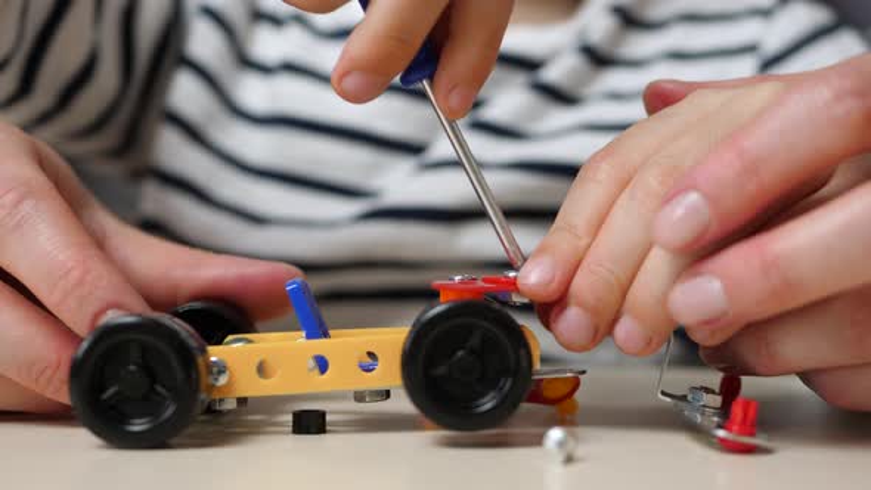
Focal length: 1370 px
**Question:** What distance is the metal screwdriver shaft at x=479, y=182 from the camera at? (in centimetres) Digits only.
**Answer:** 30.8

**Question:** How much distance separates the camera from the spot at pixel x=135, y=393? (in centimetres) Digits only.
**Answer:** 27.2

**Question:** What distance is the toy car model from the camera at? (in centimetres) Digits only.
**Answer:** 29.3

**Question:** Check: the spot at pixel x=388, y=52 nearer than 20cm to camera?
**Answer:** no

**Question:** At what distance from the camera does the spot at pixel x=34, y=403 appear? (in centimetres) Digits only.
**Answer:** 31.2

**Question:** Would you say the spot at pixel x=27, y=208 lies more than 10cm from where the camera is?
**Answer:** yes

